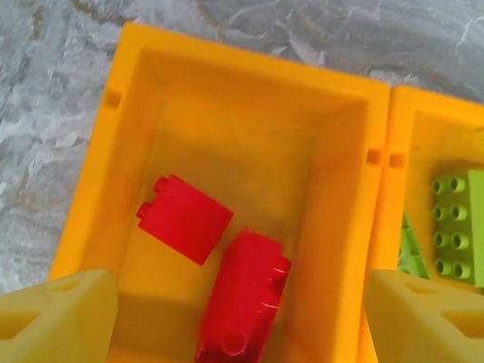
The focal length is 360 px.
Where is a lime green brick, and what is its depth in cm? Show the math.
Pixel: (468, 237)
Edge pixels: (465, 171), (472, 284)
Apparent size = sqrt((472 - 465)^2 + (284 - 171)^2) = 113 px
True size: about 6.1 cm
Depth = focal length * true size / apparent size = 360 * 6.1 / 113 = 19.4 cm
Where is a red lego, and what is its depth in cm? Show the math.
Pixel: (182, 217)
Edge pixels: (154, 199), (218, 239)
Apparent size = sqrt((218 - 154)^2 + (239 - 199)^2) = 75 px
True size: about 3.8 cm
Depth = focal length * true size / apparent size = 360 * 3.8 / 75 = 18.2 cm
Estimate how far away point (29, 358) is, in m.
0.058
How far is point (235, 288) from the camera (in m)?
0.176
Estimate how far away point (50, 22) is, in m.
0.230
